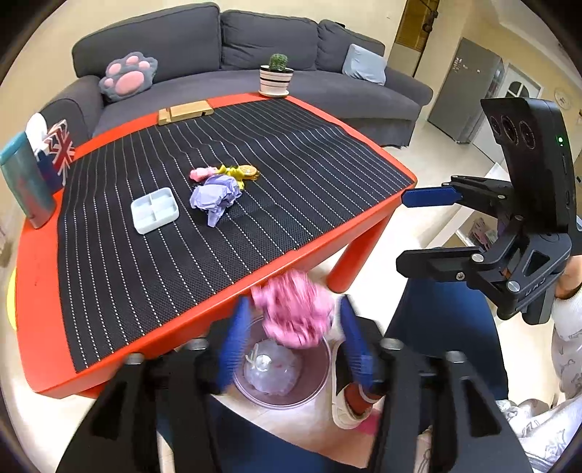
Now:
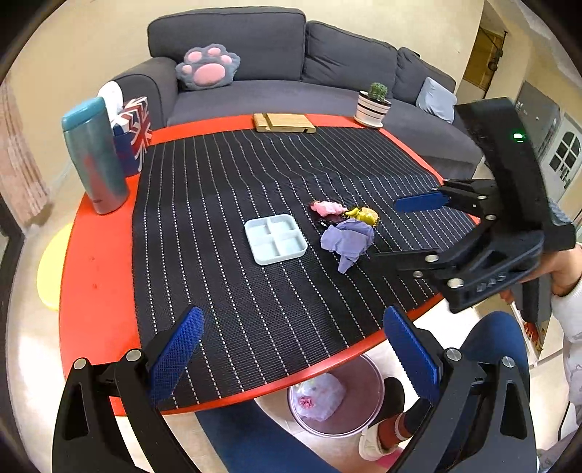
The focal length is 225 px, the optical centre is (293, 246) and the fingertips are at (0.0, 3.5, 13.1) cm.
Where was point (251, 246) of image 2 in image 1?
[134, 220]
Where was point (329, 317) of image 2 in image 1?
[196, 268]
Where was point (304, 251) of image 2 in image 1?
[178, 214]
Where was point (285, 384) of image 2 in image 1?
[160, 335]
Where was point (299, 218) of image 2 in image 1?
[180, 188]
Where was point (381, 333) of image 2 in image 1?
[250, 276]
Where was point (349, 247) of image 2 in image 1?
[206, 199]
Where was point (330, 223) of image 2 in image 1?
[199, 185]
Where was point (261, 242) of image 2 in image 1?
[144, 216]
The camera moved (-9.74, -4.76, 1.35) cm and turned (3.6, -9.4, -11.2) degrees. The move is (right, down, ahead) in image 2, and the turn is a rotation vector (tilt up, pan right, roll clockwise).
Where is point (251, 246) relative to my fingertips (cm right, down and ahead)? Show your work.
In image 1: (134, 220)
Lens distortion: too large to triangulate
Estimated depth ≈ 22.7 cm
Right of the camera = (x − centre x) × depth ÷ focal length = (251 − 293) × 22.7 ÷ 225 = -4.2 cm
Down from the camera = (y − centre y) × depth ÷ focal length = (246 − 246) × 22.7 ÷ 225 = 0.0 cm
From the fingertips = (right, down, depth) − fingertips = (-4.2, 0.0, 22.7) − (0.0, 3.5, 13.1) = (-4.2, -3.5, 9.6) cm
Between the fingers? no
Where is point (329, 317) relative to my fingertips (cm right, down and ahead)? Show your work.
In image 1: (196, 268)
Lens distortion: too large to triangulate
Estimated depth ≈ 20.3 cm
Right of the camera ≈ 3.4 cm
Down from the camera ≈ 6.8 cm
From the fingertips = (right, down, depth) − fingertips = (3.4, 6.8, 20.3) − (0.0, 3.5, 13.1) = (3.4, 3.3, 7.2) cm
Between the fingers? no
